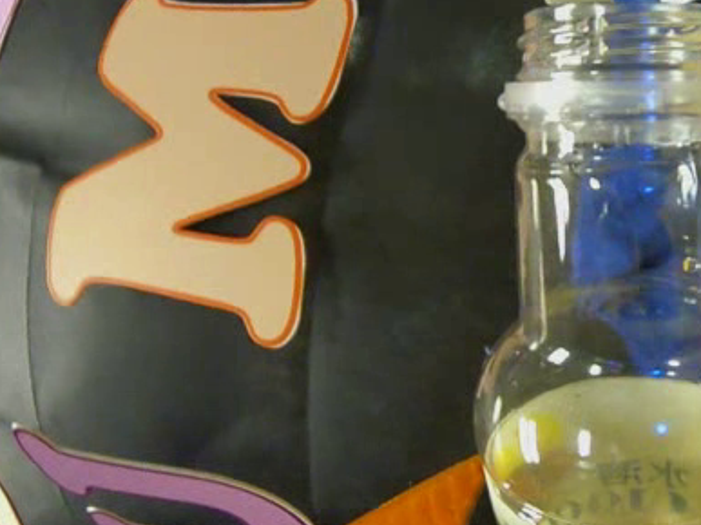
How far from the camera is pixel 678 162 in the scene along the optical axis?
2.67 inches

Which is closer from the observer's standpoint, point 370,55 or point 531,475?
point 531,475

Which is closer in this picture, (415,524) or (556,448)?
(556,448)

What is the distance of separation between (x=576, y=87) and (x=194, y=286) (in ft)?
1.731

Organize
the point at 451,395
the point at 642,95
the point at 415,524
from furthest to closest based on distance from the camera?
1. the point at 451,395
2. the point at 415,524
3. the point at 642,95

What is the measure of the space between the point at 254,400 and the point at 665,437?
50.9 cm

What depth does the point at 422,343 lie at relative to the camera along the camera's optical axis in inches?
19.75

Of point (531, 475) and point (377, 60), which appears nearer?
point (531, 475)

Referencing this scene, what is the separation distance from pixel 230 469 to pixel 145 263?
0.238 m

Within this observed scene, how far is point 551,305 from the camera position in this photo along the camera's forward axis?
8.3cm

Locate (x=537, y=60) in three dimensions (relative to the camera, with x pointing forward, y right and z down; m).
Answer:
(0.076, 0.025, -0.033)

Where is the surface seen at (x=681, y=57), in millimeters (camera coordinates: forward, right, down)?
(64, 42, -32)

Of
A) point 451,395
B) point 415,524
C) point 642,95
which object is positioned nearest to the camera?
point 642,95

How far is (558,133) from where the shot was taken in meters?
0.074

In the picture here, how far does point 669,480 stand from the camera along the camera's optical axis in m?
0.071

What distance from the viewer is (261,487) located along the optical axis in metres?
0.558

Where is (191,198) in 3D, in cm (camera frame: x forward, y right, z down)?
(56.0, -16.3, -6.5)

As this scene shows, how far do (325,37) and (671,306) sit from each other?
20.21 inches

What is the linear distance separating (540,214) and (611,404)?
0.034m

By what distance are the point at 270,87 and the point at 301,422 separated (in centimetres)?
34.5

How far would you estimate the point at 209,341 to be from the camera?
0.556 m

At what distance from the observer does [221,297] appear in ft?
1.815

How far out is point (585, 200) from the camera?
75 millimetres
